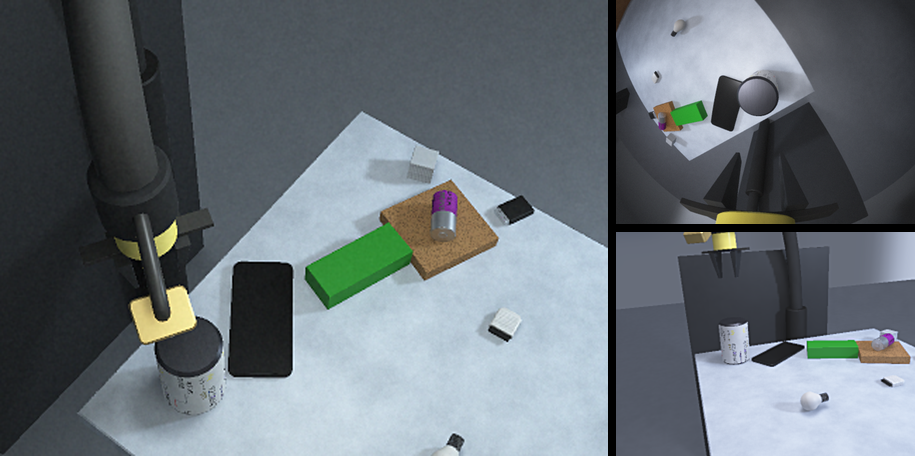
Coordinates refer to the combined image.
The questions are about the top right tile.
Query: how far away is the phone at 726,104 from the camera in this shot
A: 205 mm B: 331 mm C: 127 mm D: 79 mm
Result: B
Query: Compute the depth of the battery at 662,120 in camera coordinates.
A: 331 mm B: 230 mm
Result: A
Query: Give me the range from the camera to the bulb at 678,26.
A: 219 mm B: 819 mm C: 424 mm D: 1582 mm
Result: A
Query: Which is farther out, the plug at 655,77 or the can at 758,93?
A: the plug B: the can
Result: A
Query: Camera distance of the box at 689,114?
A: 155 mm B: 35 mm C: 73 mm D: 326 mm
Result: D
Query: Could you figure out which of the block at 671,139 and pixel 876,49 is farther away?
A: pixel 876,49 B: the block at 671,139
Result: A
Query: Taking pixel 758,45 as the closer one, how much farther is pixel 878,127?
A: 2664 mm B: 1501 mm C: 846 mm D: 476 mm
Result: C
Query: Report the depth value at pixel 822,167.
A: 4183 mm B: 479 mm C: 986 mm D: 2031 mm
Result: B
